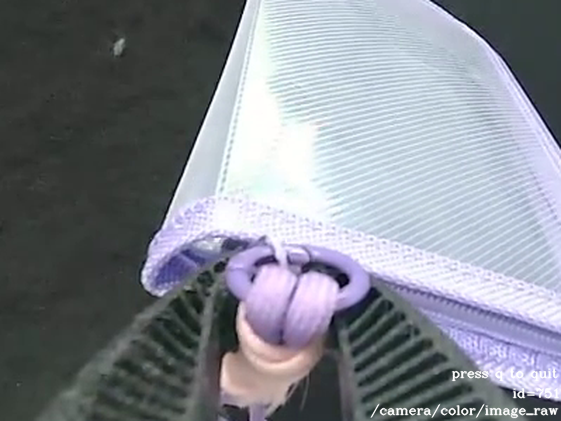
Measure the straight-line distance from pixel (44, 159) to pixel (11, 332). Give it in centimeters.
7
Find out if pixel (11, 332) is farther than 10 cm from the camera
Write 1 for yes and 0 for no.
1
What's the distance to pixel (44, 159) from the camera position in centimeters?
26
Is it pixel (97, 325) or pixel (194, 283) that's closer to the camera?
pixel (194, 283)
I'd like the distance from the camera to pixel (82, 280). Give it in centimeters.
25
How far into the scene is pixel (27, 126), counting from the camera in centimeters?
26
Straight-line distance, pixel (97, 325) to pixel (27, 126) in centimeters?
9
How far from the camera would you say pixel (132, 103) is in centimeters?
27
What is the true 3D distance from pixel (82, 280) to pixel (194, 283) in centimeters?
14
